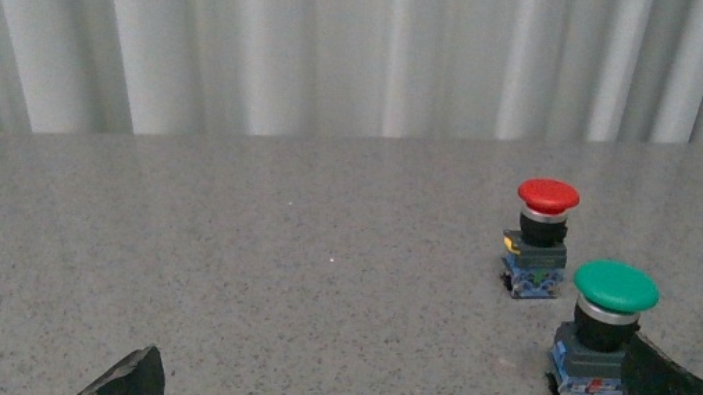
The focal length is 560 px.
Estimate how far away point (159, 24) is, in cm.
62.8
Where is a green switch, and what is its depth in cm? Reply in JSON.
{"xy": [614, 288], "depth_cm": 26.5}
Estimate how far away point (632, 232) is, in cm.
46.9
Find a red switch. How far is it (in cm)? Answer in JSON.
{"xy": [548, 195], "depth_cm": 35.3}
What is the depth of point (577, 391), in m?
0.289
